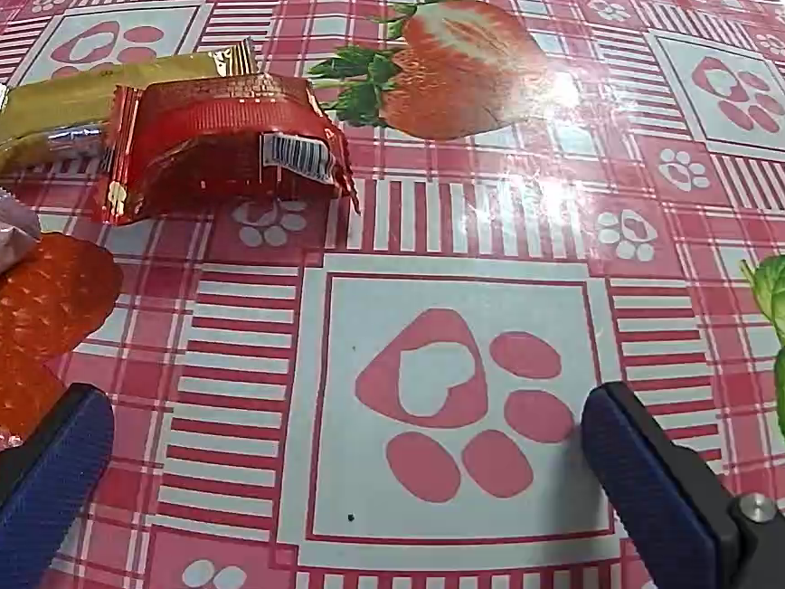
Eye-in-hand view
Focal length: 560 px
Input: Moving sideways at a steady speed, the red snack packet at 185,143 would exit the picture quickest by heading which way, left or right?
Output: left
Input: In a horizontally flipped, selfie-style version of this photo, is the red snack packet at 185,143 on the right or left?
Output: right
